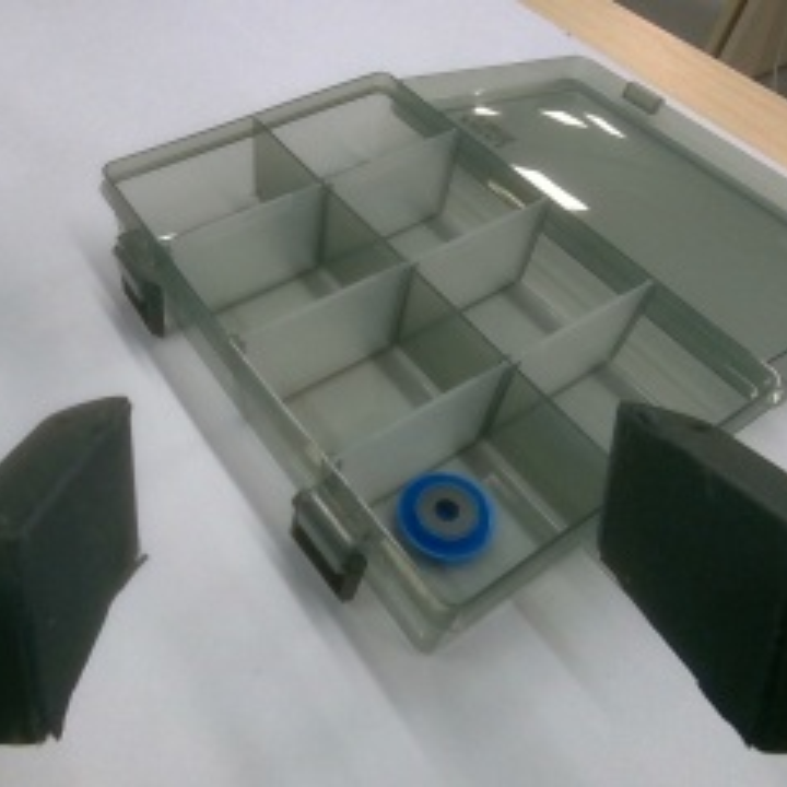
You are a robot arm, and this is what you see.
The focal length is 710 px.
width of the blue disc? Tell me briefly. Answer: It's about 27 mm across.
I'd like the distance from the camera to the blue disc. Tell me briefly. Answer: Estimated at 217 mm.
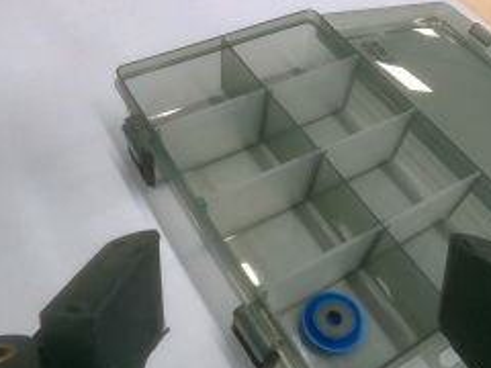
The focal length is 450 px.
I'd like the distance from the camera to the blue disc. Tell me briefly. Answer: Estimated at 200 mm.
